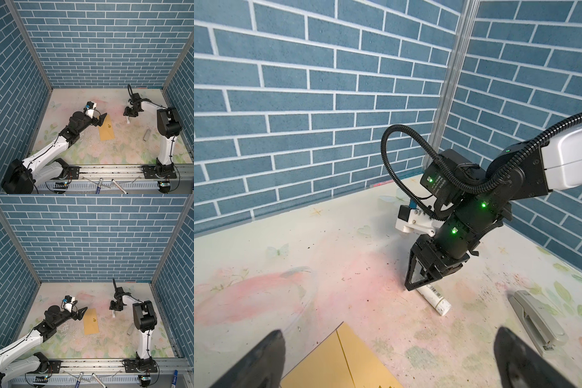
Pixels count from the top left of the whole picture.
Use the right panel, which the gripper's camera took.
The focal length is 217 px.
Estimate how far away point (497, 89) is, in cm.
64.3
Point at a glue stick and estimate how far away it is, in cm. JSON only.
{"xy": [436, 299], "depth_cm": 40.2}
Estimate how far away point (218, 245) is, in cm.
43.8
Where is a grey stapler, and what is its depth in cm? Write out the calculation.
Position in the image: (535, 315)
Endpoints: (523, 326), (548, 311)
Apparent size = √((548 - 523)² + (326 - 311)²) = 29 px
Physical size ≈ 5.2 cm
Depth = focal length · physical size / apparent size = 217 · 5.2 / 29 = 38.9 cm
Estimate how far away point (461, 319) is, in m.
0.398
